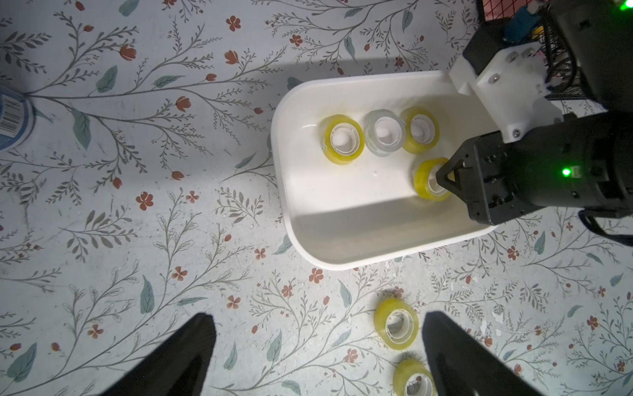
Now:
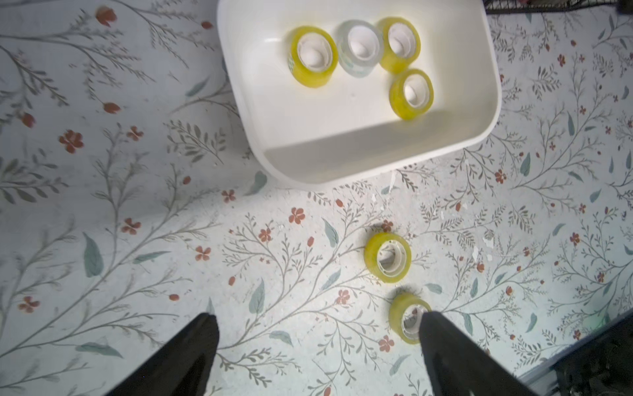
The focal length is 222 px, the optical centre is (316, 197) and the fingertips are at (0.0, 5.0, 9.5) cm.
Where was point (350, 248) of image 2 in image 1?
[361, 310]
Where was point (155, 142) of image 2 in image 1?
[207, 204]
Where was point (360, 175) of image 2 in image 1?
[372, 259]
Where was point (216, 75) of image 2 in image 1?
[261, 151]
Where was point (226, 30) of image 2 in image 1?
[276, 123]
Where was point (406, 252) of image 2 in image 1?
[413, 321]
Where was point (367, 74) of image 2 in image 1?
[389, 154]
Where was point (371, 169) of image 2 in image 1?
[383, 254]
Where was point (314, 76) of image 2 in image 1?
[342, 158]
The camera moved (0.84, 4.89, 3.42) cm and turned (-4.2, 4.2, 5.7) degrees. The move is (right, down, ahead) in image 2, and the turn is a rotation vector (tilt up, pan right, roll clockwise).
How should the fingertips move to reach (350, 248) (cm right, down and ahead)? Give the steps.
Same point in image 1: (361, 310)
Lens distortion: small, but non-square pixels can throw off triangulation
Depth by eye ≈ 24.2 cm
Right of the camera ≈ 3.7 cm
Down from the camera ≈ 5.2 cm
Offset = (right, down, depth) − fingertips = (3.7, 5.2, 24.2) − (0.0, 5.0, 9.5) = (3.7, 0.2, 14.7) cm
Would the fingertips close on that exact spot? no
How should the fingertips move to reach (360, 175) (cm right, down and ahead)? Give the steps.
Same point in image 1: (372, 259)
Lens distortion: small, but non-square pixels can throw off triangulation
Depth by eye ≈ 17.5 cm
Right of the camera = (x − centre x) × depth / focal length = (360 − 316) × 17.5 / 222 = 3.5 cm
Down from the camera = (y − centre y) × depth / focal length = (175 − 197) × 17.5 / 222 = -1.7 cm
Offset = (right, down, depth) − fingertips = (3.5, -1.7, 17.5) − (0.0, 5.0, 9.5) = (3.5, -6.7, 8.0) cm
Would the fingertips close on that exact spot? no
